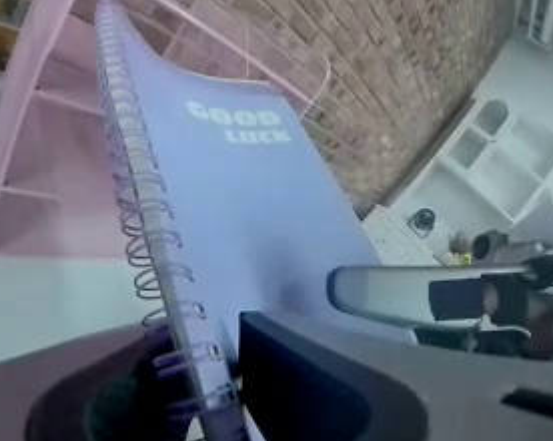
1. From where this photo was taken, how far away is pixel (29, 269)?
approximately 20.8 cm
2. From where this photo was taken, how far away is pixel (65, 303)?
approximately 21.9 cm
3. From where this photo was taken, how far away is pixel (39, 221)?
approximately 23.8 cm
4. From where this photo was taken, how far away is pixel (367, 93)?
approximately 115.7 cm
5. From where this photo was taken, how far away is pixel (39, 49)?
approximately 12.5 cm
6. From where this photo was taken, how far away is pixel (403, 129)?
approximately 169.7 cm
